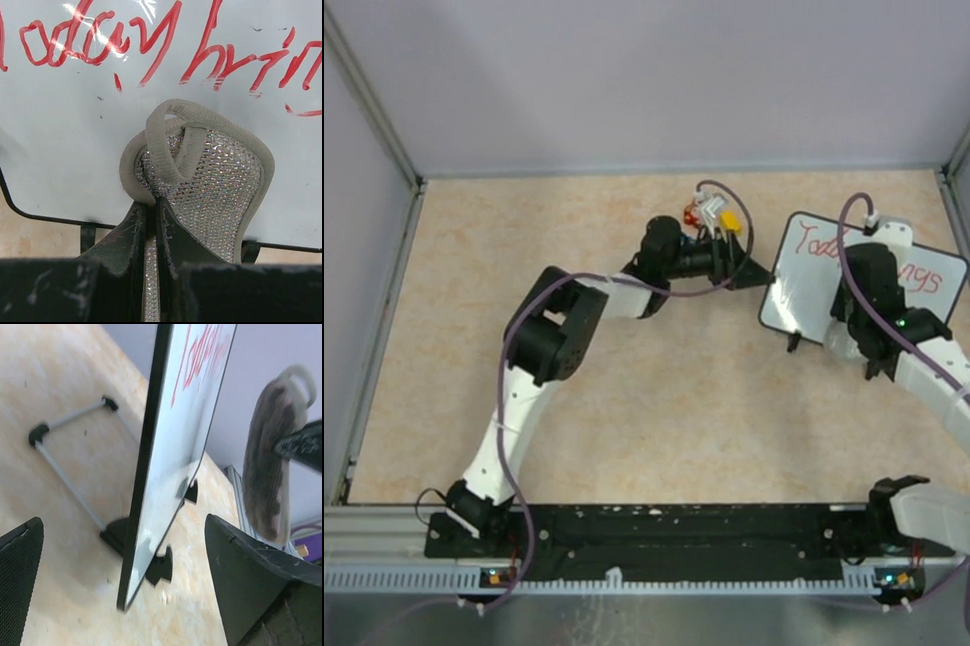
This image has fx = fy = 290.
1. how much further forward from the gripper tips to the cloth @ column 268, row 458
Answer in cm. Leave out the unit.
8.3
